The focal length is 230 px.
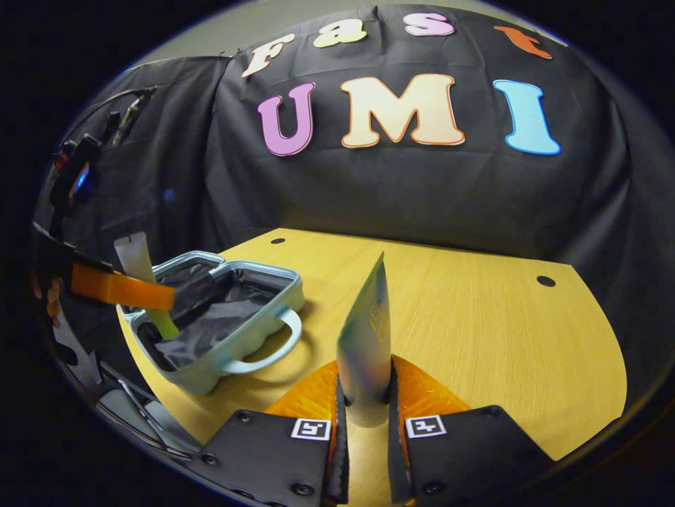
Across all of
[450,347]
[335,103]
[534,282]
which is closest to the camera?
[450,347]

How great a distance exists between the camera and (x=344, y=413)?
0.243 feet

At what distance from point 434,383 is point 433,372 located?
19.5cm

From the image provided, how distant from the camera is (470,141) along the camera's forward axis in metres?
0.465

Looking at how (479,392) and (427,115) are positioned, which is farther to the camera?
(427,115)

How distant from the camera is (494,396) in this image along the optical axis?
0.559 feet

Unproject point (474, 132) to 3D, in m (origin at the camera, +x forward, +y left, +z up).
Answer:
(0.448, -0.362, 0.391)

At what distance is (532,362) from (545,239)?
48.1cm

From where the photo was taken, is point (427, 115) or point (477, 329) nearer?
point (477, 329)

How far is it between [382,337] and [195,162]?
1.222 metres

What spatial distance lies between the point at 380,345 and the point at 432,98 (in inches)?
28.23

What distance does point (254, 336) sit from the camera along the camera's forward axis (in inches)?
11.74

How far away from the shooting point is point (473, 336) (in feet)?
0.929

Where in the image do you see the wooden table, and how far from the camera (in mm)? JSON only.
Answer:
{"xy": [492, 338], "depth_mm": 268}

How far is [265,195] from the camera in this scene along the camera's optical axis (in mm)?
884

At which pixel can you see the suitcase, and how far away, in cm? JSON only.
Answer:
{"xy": [210, 373], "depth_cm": 22.4}

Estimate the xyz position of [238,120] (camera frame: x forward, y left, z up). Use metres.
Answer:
(0.777, 0.475, 0.683)

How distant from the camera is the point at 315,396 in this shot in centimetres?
8.8

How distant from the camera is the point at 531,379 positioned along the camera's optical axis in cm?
16.9
